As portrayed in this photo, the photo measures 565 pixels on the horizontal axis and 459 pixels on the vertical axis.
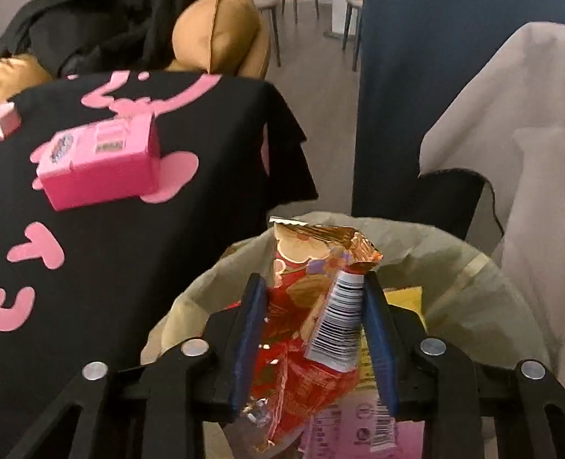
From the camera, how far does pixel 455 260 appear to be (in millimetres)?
198

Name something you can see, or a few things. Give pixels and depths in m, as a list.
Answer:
- pink box (100, 161): 0.241 m
- crinkled red snack wrapper (295, 308): 0.121 m
- pale plastic trash bag (477, 264): 0.190 m

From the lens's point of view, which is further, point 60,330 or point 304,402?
point 60,330

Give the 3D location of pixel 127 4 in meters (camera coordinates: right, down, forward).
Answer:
(-0.364, -0.491, 0.583)

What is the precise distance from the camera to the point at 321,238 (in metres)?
0.13

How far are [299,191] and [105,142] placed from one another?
1.340ft

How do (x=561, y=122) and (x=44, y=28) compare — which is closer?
(x=561, y=122)

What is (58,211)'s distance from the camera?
266 millimetres

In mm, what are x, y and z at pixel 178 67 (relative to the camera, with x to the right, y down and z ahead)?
(-194, -285, 544)

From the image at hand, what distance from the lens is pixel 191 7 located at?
47.9cm

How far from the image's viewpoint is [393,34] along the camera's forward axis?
288 millimetres

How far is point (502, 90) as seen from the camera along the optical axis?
257mm

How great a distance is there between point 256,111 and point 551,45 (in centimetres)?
33.5

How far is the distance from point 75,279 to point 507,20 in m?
0.44

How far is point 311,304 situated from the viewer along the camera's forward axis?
120 mm

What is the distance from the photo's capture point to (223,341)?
8.8cm

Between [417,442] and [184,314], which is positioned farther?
[184,314]

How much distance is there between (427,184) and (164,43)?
20.40 inches
